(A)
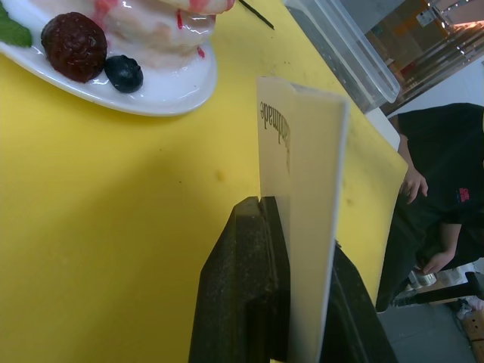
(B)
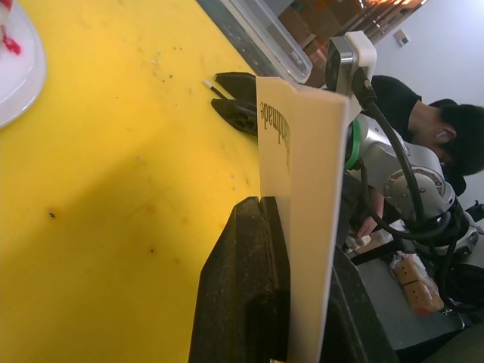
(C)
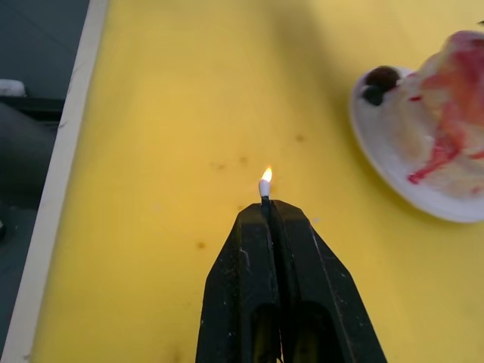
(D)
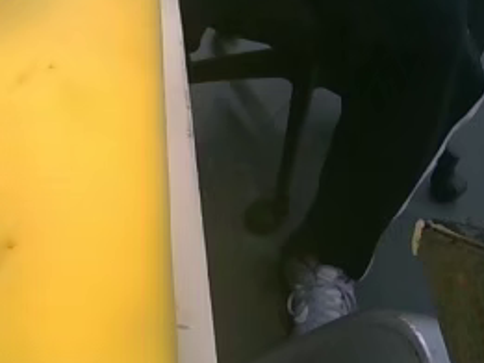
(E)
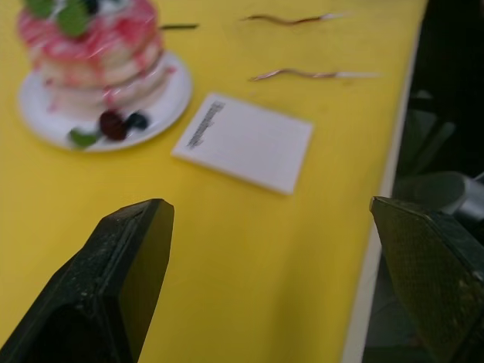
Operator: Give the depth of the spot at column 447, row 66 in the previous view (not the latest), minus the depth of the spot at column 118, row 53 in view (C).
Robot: 0.712 metres
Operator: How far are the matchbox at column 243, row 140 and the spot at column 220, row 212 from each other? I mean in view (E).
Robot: ~0.059 metres
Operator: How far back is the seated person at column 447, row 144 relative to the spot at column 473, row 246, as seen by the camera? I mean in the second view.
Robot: ~0.622 metres
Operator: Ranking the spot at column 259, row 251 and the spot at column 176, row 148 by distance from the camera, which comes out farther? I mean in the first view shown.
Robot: The spot at column 176, row 148
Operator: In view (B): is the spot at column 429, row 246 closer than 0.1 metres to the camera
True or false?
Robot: False
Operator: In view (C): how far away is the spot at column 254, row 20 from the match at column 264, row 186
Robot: ~0.155 metres
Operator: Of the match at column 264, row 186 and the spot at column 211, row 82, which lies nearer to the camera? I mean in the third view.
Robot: The match at column 264, row 186
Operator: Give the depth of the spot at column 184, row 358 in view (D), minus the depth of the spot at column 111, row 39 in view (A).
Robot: 0.077 metres
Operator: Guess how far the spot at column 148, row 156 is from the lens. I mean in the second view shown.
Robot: ~0.161 metres
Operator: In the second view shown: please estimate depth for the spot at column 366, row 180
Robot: ~0.312 metres
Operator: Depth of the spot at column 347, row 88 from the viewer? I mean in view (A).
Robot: ~0.418 metres
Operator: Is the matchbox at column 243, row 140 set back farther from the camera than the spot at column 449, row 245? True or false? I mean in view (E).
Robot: True
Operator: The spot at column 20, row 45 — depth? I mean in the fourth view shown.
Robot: ~0.251 metres
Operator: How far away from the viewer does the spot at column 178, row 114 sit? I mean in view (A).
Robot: ~0.126 metres
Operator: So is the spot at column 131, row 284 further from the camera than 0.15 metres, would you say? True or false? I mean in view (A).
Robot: False
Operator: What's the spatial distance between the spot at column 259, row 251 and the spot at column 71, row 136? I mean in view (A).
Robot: ~0.081 metres
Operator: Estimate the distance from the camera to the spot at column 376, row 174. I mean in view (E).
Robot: ~0.229 metres
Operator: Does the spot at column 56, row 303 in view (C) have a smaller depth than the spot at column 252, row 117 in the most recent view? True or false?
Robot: True
